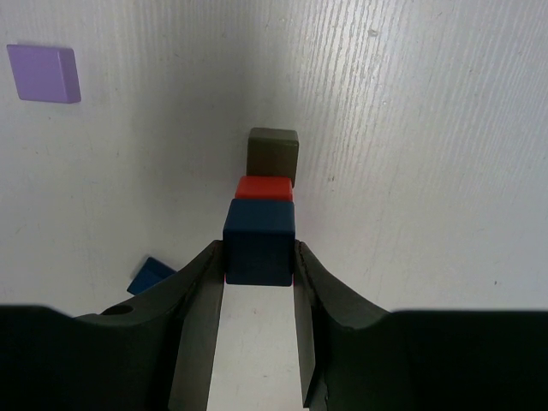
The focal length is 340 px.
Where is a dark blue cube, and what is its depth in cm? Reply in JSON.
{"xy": [259, 226], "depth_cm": 13.8}
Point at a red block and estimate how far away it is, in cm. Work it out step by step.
Location: (252, 187)
Opposite edges: (238, 186), (292, 189)
Size in the image = sqrt((292 - 238)**2 + (189 - 186)**2) = 54 px
True size ~ 2.8 cm
Distance from the camera = focal length * true size / size in the image = 340 * 2.8 / 54 = 17.6 cm
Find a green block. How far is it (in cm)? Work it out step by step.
Location: (272, 149)
Opposite edges: (247, 153), (297, 158)
Size in the image = sqrt((297 - 247)**2 + (158 - 153)**2) = 50 px
True size ~ 2.8 cm
Distance from the camera = focal length * true size / size in the image = 340 * 2.8 / 50 = 19.0 cm
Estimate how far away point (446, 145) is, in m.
0.215
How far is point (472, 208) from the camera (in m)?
0.233
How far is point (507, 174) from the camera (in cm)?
22.2
